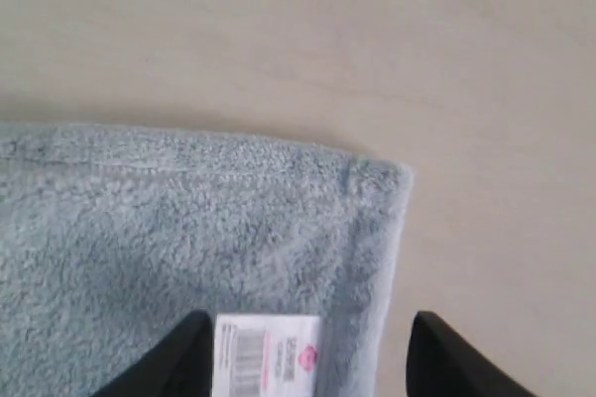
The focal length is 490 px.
Q1. Is the towel at pixel <131, 247> less than 14cm from where the fingers end? Answer yes or no.
A1. Yes.

